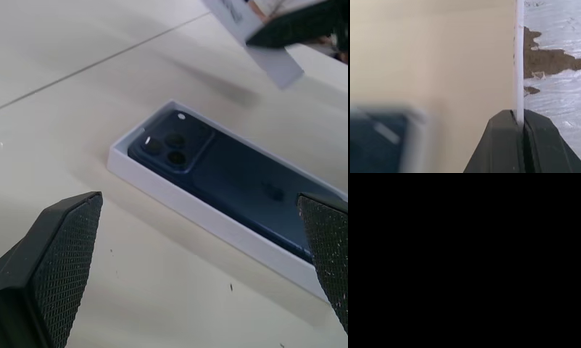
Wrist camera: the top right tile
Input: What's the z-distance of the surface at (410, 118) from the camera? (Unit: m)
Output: 0.186 m
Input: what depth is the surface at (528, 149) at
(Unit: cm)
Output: 7.0 cm
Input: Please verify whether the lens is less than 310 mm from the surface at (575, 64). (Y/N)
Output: Y
